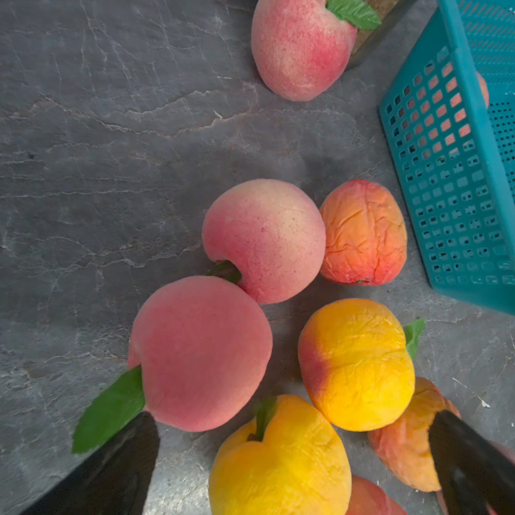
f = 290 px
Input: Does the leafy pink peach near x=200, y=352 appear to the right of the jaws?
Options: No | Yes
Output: No
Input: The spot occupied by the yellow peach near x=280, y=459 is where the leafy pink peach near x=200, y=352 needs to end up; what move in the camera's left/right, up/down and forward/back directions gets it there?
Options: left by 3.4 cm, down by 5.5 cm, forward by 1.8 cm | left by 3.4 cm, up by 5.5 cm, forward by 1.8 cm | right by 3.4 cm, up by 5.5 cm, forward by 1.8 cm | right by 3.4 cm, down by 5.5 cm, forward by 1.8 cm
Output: right by 3.4 cm, down by 5.5 cm, forward by 1.8 cm
